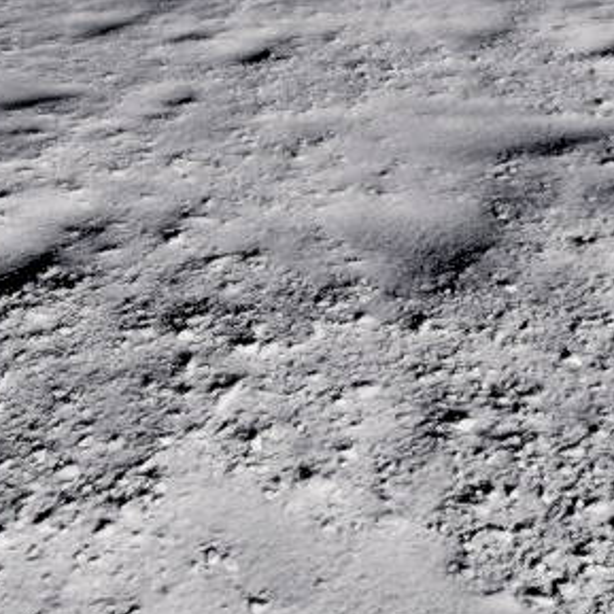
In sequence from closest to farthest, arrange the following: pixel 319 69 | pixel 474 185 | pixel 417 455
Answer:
pixel 417 455
pixel 474 185
pixel 319 69

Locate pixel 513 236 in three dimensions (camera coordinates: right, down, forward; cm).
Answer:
(103, -37, 381)

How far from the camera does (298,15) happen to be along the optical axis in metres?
7.84

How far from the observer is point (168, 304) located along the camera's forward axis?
3.20 metres

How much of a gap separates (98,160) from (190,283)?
5.80 feet

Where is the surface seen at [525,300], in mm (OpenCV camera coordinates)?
(947, -36, 3332)

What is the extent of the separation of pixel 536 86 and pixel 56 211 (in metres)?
3.99

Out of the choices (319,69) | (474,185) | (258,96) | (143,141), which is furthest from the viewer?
(319,69)

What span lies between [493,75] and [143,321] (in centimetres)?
429

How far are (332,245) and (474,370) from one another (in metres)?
1.11

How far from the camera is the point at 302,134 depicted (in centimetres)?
500

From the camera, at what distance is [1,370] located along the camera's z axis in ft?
9.03

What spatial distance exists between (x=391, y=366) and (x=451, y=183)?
1.81 metres

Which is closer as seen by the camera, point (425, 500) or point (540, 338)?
point (425, 500)

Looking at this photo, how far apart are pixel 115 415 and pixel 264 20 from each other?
635 cm

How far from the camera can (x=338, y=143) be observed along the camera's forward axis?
4864 millimetres

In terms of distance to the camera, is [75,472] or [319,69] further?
[319,69]

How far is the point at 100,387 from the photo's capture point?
8.87 ft

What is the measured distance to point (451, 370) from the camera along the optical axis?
9.56ft

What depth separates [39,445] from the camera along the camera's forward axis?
7.97 feet

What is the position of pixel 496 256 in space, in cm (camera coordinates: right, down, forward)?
(90, -26, 365)

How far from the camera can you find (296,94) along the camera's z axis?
575 centimetres

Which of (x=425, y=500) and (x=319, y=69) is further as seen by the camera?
(x=319, y=69)
